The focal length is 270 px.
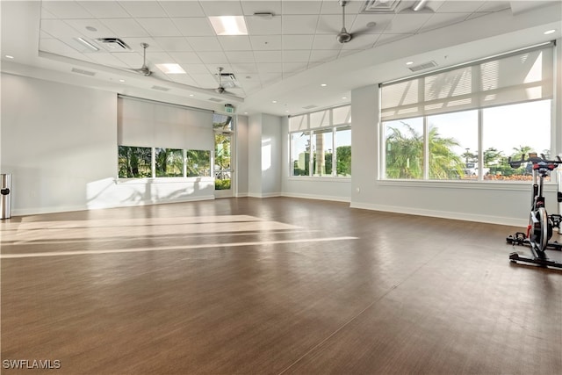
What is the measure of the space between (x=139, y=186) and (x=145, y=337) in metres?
8.29

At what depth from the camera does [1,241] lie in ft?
13.6

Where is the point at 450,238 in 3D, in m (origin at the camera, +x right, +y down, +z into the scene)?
(2.72, 0.82, 4.33)

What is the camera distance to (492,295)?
7.54 feet

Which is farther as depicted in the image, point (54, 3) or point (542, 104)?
point (542, 104)

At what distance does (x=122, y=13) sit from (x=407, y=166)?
7062mm

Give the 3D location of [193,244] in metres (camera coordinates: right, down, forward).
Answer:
(-1.29, 0.84, 3.97)

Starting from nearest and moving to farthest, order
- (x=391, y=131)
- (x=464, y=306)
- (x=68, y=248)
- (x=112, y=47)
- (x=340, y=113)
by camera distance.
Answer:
(x=464, y=306) < (x=68, y=248) < (x=112, y=47) < (x=391, y=131) < (x=340, y=113)

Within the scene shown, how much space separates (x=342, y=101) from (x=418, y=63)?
3.52m

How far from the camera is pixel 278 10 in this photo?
15.2 ft

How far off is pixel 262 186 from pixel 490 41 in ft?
27.4

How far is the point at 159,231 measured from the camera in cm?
489

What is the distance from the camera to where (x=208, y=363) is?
1.45 m

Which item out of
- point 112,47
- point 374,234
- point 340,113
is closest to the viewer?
point 374,234

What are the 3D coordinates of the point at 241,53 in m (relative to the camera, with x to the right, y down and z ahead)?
(-0.93, -3.14, 6.29)

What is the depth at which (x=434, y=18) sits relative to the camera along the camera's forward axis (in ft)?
16.1

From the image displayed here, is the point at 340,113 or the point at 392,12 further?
the point at 340,113

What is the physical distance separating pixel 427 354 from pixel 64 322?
2.36 meters

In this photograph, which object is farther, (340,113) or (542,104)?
(340,113)

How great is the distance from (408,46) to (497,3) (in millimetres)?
1489

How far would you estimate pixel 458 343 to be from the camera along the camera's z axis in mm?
1630

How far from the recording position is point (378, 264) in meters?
3.06

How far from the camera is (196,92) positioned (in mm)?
8930
